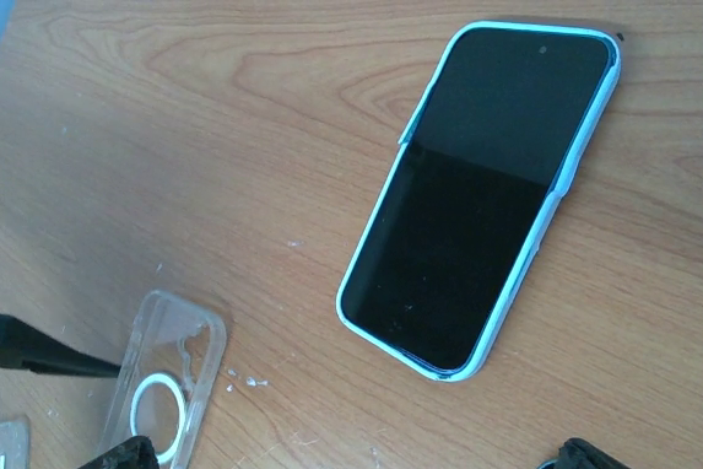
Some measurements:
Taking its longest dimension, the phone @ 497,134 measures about 0.152 m.
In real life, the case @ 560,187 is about 0.152 m long.
